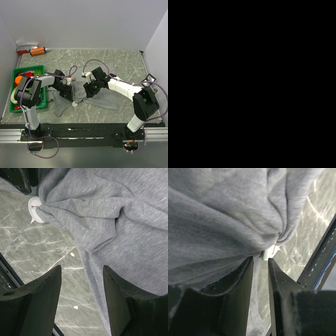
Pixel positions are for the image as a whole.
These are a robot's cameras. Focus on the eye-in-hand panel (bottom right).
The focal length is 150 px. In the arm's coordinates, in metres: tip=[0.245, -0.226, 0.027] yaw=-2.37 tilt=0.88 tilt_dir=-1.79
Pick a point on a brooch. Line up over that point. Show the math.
Brooch: pixel (271, 252)
Spot straight below the gripper: (253, 257)
Offset right in the picture ≈ 0.022 m
Offset up in the picture ≈ -0.002 m
Picture right, in the arm's axes = (cos(yaw), sin(yaw)) = (cos(-2.37), sin(-2.37)) = (-0.717, -0.697)
Picture up, in the arm's axes = (-sin(yaw), cos(yaw)) = (0.697, -0.717)
Move = offset right × picture right + offset up × picture up = 0.022 × (-0.717, -0.697) + (-0.002) × (0.697, -0.717) = (-0.017, -0.014) m
Target = tip + move = (0.245, -0.226) + (-0.017, -0.014) = (0.228, -0.240) m
Distance to move = √((-0.017)² + (-0.014)²) = 0.022 m
Already lined up (within 0.02 m)? 0.022 ≥ 0.02, so no
